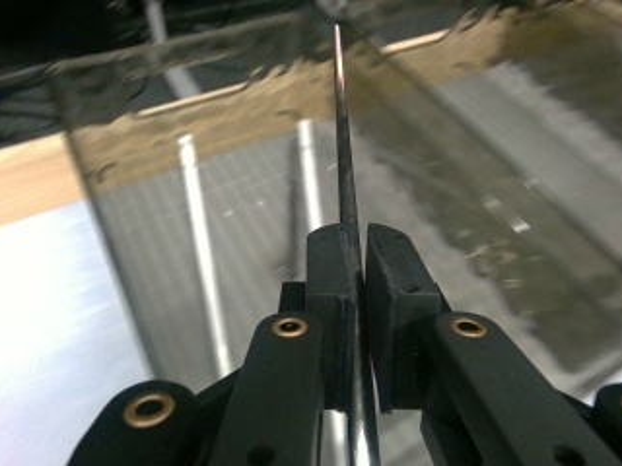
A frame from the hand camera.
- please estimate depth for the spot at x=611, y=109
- 29.8 cm or so.
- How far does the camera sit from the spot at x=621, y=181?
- 30.4 cm, roughly.
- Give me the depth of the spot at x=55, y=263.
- About 24.0 cm.
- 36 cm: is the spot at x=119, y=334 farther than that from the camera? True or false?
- False
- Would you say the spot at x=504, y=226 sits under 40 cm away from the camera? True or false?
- True
